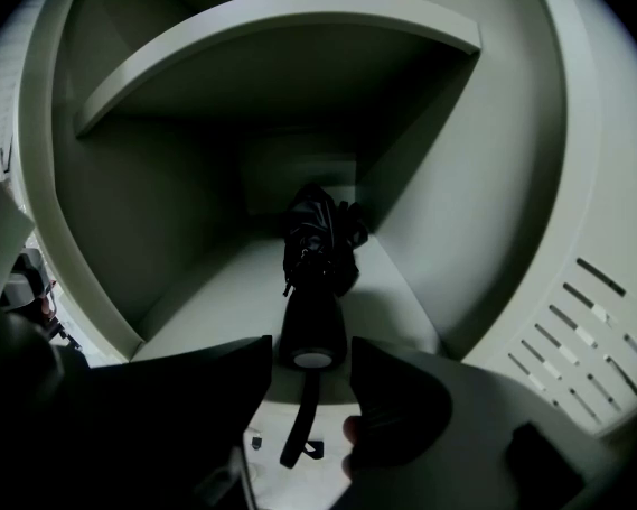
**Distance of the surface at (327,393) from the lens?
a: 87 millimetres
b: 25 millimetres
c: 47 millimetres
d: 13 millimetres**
a

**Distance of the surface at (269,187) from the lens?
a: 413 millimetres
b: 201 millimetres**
a

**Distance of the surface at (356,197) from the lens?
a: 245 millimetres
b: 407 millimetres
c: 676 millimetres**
b

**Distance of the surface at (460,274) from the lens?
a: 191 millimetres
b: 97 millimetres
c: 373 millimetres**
b

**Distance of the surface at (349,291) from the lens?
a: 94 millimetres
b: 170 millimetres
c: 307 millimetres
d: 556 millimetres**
b

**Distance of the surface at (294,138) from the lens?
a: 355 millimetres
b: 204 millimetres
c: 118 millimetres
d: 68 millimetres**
a

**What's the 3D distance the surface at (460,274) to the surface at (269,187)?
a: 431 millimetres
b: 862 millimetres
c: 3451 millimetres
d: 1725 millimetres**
a

